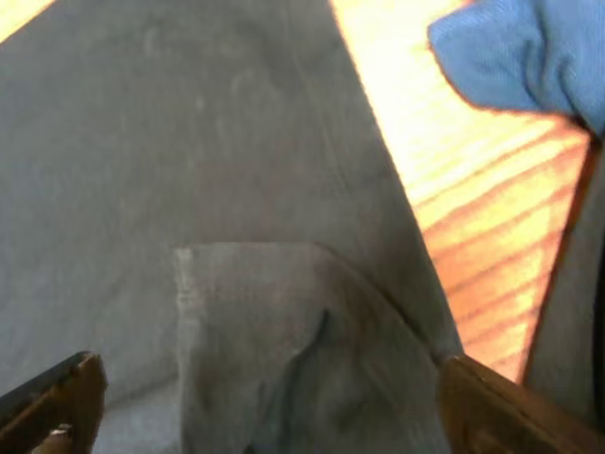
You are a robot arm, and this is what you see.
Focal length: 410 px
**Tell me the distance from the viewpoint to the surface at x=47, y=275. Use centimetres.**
roughly 17.7 cm

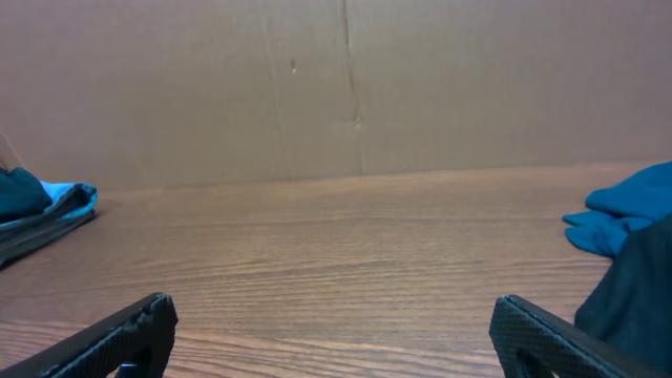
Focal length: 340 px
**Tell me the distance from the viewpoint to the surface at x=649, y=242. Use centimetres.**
roughly 31.1 cm

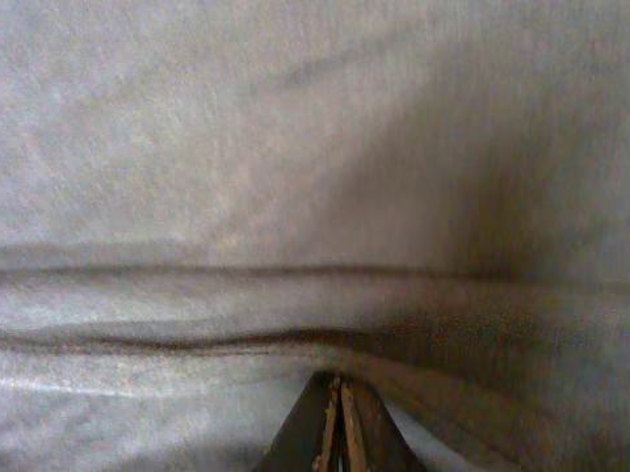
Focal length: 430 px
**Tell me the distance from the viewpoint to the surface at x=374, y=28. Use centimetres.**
roughly 9.9 cm

